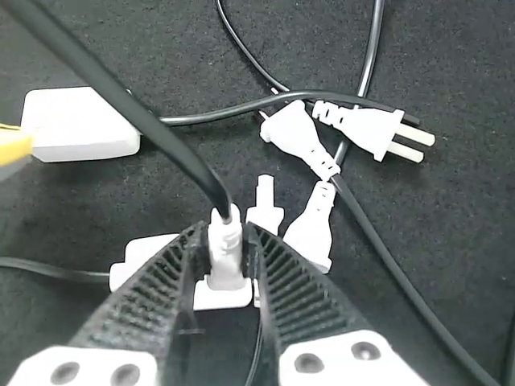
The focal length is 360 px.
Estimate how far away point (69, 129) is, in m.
0.161
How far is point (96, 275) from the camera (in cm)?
15.9
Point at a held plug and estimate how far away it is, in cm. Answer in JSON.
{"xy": [223, 260], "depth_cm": 12.1}
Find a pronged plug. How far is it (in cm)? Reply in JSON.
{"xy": [362, 124], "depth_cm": 16.0}
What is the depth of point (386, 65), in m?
0.184
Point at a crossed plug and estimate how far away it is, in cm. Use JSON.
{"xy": [294, 133], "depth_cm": 16.2}
